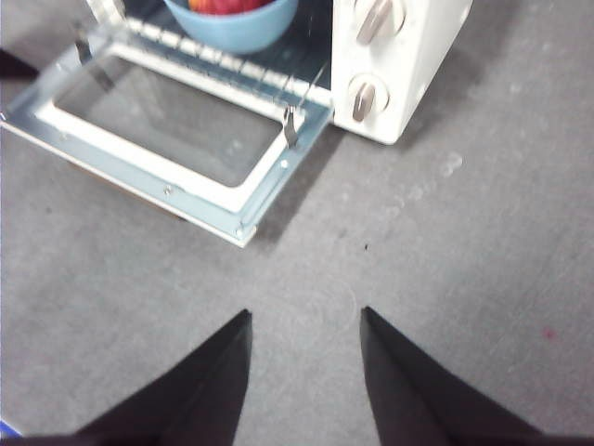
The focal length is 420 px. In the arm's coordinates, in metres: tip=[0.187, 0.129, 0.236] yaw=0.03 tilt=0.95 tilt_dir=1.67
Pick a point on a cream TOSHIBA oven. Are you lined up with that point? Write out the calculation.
Cream TOSHIBA oven: pixel (197, 127)
Spot straight below the gripper: (330, 427)
Error right in the picture ≈ -0.132 m
Error up in the picture ≈ 0.288 m
Picture right, in the arm's axes = (cos(yaw), sin(yaw)) = (cos(0.03), sin(0.03)) = (1.000, 0.030)
Picture up, in the arm's axes = (-sin(yaw), cos(yaw)) = (-0.030, 1.000)
Move = error right × picture right + error up × picture up = -0.132 × (1.000, 0.030) + 0.288 × (-0.030, 1.000) = (-0.141, 0.284) m
New position = tip + move = (0.187, 0.129) + (-0.141, 0.284) = (0.046, 0.413) m
Distance to move = √((-0.141)² + 0.284²) = 0.317 m
Lined up (within 0.02 m)? 0.317 ≥ 0.02, so no
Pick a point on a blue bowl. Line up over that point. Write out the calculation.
Blue bowl: pixel (248, 32)
Spot straight below the gripper: (330, 427)
Error right in the picture ≈ -0.054 m
Error up in the picture ≈ 0.272 m
Picture right, in the arm's axes = (cos(yaw), sin(yaw)) = (cos(0.03), sin(0.03)) = (1.000, 0.030)
Picture up, in the arm's axes = (-sin(yaw), cos(yaw)) = (-0.030, 1.000)
Move = error right × picture right + error up × picture up = -0.054 × (1.000, 0.030) + 0.272 × (-0.030, 1.000) = (-0.062, 0.270) m
New position = tip + move = (0.187, 0.129) + (-0.062, 0.270) = (0.125, 0.399) m
Distance to move = √((-0.062)² + 0.270²) = 0.277 m
Already lined up (within 0.02 m)? 0.277 ≥ 0.02, so no
